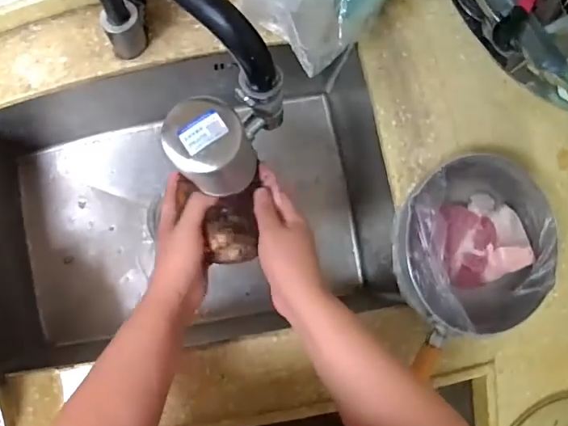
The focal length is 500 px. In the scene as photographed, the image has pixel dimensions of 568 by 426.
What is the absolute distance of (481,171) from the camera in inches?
23.92

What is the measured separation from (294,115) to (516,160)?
37.7 centimetres

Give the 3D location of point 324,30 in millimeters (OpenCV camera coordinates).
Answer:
(46, -191, 499)

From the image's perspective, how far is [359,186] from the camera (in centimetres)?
80.0

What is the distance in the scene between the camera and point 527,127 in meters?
0.650

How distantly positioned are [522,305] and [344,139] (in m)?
0.399

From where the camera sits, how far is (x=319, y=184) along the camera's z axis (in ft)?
2.816

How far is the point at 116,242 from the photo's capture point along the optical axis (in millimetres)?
801

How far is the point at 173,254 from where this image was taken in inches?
19.06

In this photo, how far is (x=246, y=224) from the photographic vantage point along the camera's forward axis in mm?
521

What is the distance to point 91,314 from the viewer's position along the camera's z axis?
0.802 m

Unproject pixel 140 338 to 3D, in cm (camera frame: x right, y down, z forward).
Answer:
(-12.7, 11.1, 42.2)

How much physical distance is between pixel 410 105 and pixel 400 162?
0.081 meters

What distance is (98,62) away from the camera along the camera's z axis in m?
0.596

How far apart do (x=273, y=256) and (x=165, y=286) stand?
10.8cm

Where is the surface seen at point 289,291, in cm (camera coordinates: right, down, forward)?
(0.6, 7.4, 47.1)
